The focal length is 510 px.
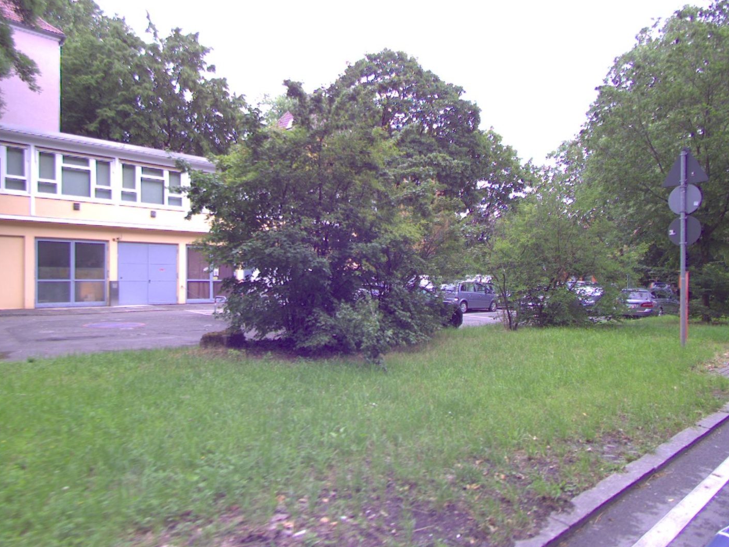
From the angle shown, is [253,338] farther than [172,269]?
No

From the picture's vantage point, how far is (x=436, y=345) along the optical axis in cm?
1031

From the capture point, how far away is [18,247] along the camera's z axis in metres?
21.8

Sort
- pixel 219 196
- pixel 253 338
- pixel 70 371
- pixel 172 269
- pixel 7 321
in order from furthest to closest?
1. pixel 172 269
2. pixel 7 321
3. pixel 253 338
4. pixel 219 196
5. pixel 70 371

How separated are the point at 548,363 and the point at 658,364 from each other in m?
1.84

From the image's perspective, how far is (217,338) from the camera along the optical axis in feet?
32.8

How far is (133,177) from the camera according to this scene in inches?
995

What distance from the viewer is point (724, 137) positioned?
1584 cm

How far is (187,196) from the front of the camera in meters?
10.9

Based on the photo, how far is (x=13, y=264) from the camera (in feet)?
71.2

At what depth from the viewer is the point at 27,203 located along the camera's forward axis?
21.6 metres

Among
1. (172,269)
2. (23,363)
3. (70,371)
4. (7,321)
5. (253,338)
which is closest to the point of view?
(70,371)

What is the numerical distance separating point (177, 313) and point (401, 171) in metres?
14.2

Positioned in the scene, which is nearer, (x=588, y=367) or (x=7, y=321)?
(x=588, y=367)

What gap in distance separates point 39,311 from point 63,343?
11.1 m

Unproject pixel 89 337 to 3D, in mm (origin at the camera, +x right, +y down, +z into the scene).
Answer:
(-7357, 1648, 13152)

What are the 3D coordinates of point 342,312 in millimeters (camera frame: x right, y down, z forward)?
(-371, 616, 8476)

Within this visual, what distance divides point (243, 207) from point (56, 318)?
12.9 meters

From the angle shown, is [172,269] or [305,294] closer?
[305,294]

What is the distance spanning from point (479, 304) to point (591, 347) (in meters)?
16.6

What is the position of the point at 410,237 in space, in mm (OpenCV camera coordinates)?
(903, -689, 10395)

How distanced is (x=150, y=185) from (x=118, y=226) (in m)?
2.72

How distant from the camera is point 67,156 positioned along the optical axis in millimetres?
23148
